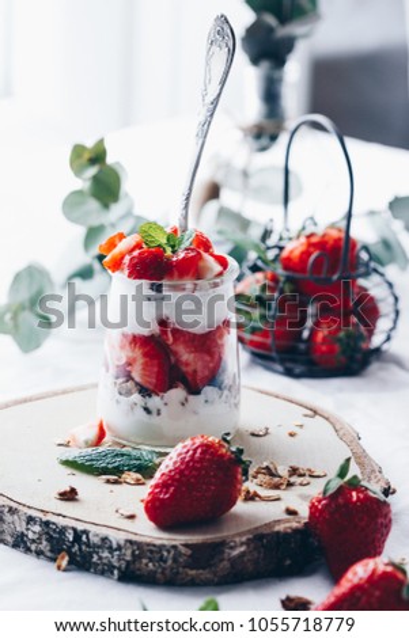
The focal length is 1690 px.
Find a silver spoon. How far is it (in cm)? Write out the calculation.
Location: (209, 99)
Edges: (180, 230), (226, 18)
Apparent size = √((226 - 180)² + (230 - 18)²) = 217 px
Real size ≈ 11.1 cm
Depth = focal length · real size / apparent size = 1690 · 11.1 / 217 = 86.4 cm
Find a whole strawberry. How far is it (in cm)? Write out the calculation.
Location: (349, 520)
Edges: (348, 459), (349, 566)
Apparent size = √((349 - 348)² + (566 - 459)²) = 107 px
Real size ≈ 4.9 cm
Depth = focal length · real size / apparent size = 1690 · 4.9 / 107 = 77.4 cm
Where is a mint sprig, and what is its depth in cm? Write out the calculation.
Location: (165, 238)
Edges: (139, 232), (190, 243)
Apparent size = √((190 - 139)² + (243 - 232)²) = 52 px
Real size ≈ 2.6 cm
Depth = focal length · real size / apparent size = 1690 · 2.6 / 52 = 84.5 cm
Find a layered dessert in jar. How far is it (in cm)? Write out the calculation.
Location: (169, 340)
Edges: (163, 228), (169, 445)
Apparent size = √((169 - 163)² + (445 - 228)²) = 217 px
Real size ≈ 10.8 cm
Depth = focal length · real size / apparent size = 1690 · 10.8 / 217 = 84.1 cm
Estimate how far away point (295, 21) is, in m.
1.256
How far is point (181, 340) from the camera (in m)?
0.834
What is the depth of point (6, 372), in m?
1.026
